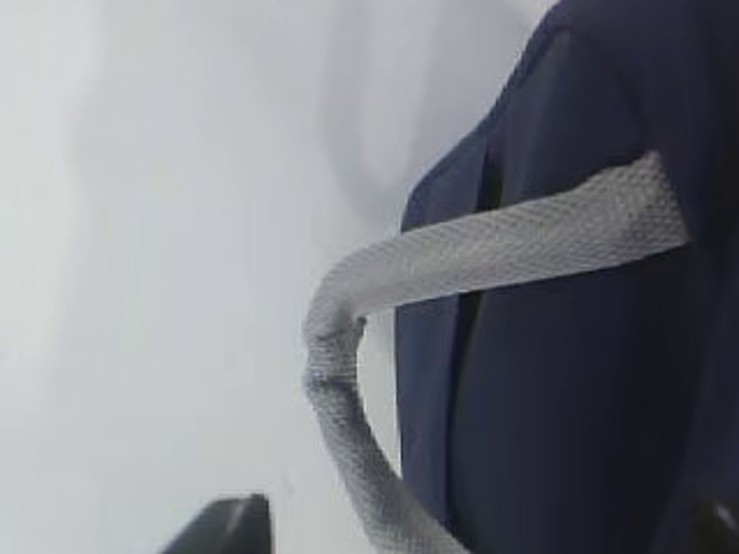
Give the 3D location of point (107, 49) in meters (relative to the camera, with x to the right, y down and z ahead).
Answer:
(-0.096, -0.084, 0.431)

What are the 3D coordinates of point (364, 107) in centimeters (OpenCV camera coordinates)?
(-0.2, -6.3, 42.4)

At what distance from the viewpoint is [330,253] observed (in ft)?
1.36

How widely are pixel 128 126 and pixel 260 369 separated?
0.335 feet

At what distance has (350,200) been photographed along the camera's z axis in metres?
0.42

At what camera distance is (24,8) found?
434mm

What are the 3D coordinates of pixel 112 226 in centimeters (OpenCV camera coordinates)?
(-9.1, -1.8, 41.7)

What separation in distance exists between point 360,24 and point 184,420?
16.0cm

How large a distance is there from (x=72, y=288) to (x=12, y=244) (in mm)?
27

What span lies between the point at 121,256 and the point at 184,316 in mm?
31

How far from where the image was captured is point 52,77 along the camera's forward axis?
42.8cm

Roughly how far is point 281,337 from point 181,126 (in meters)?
0.09

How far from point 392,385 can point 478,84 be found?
0.12m

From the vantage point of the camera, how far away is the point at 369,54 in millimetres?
428

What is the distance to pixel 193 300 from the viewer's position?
412mm

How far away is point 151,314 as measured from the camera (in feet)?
1.35

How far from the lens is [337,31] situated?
43.0 cm

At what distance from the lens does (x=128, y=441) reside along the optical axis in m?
0.40
